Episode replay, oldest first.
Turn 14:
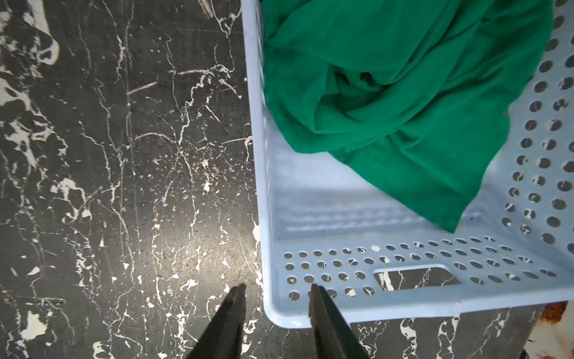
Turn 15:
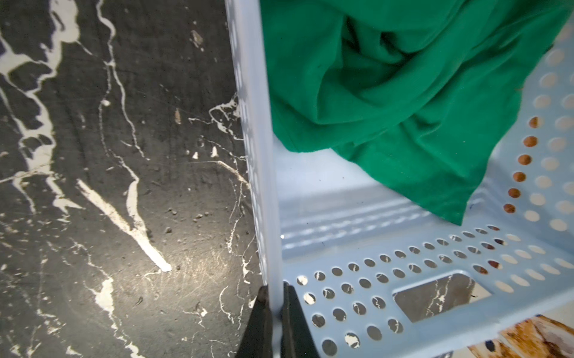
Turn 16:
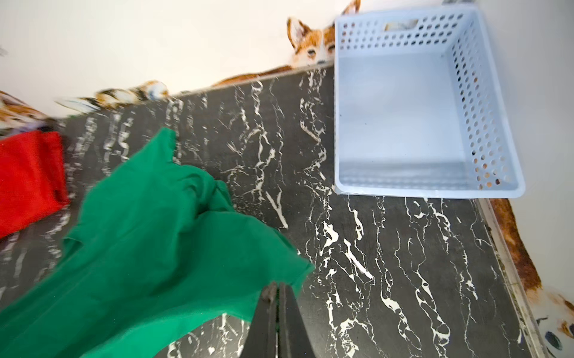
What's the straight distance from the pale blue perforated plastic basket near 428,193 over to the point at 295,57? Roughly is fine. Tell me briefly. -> 39 centimeters or so.
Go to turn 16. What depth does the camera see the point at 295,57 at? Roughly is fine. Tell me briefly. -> I'd estimate 48 centimeters.
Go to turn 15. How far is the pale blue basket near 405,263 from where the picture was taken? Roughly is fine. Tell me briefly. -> Roughly 15 centimeters.
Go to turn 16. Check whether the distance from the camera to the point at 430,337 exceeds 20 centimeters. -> yes
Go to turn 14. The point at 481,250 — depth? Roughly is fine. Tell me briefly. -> That's 19 centimeters.
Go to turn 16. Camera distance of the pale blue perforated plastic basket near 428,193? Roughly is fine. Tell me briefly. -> Around 29 centimeters.
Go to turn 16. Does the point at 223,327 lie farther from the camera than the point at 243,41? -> no
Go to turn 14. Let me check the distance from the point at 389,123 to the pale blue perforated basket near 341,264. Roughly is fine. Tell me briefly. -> Roughly 13 centimeters in a straight line.
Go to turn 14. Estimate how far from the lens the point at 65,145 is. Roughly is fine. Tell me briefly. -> I'd say 19 centimeters.
